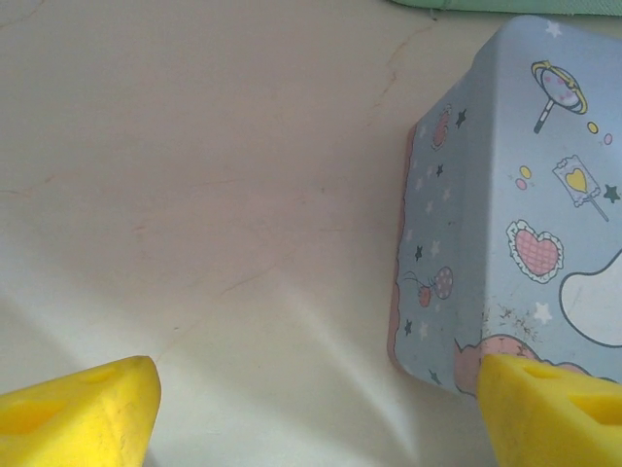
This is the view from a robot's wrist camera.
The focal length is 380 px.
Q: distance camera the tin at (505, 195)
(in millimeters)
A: 112 mm
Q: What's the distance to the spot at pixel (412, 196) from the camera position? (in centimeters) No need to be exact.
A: 17 cm
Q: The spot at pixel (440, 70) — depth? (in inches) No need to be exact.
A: 8 in
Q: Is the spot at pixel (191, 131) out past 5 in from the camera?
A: yep
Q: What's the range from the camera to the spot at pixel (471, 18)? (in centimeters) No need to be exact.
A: 21 cm
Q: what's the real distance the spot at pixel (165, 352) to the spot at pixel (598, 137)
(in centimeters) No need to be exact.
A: 17 cm
